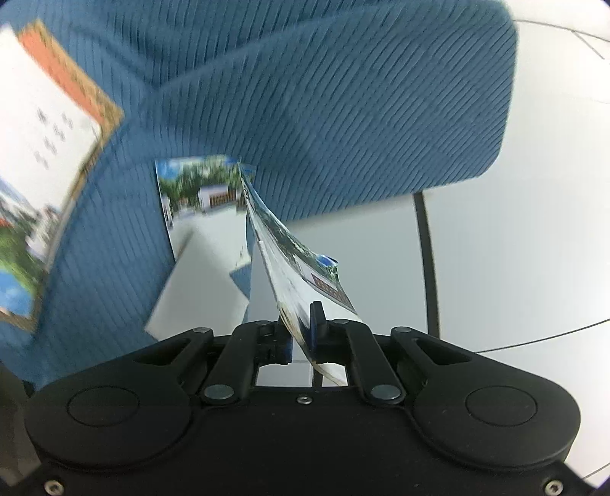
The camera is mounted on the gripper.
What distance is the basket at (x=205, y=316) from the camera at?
I can't find the basket in this picture.
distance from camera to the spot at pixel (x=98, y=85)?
About 9.2 inches.
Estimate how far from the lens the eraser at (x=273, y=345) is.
I can't find the eraser in this picture.
